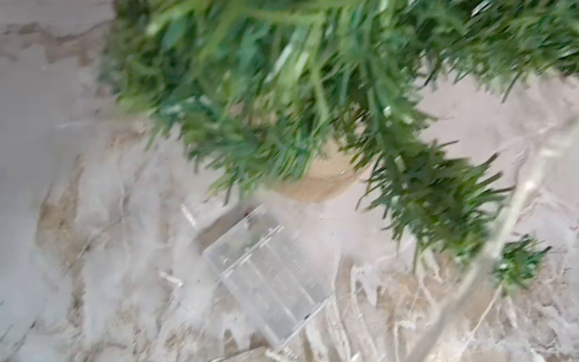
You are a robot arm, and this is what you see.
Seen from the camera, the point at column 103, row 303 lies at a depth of 12 in.
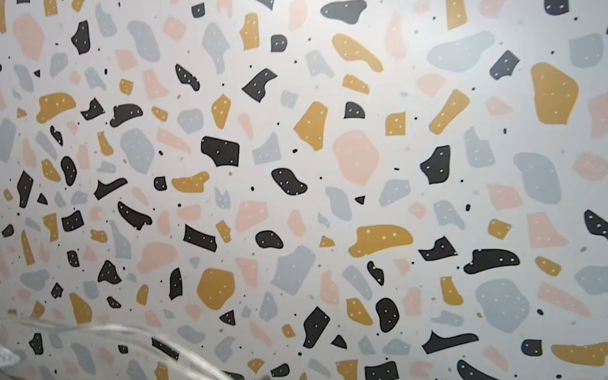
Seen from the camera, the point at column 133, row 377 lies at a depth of 25 in.
